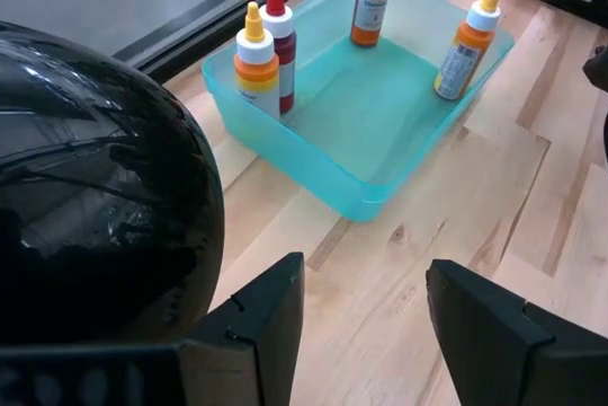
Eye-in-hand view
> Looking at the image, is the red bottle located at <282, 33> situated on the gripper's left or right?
left
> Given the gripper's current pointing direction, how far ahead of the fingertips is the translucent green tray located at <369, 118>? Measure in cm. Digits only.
28.2
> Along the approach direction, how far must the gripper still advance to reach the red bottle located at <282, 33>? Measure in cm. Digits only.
22.0
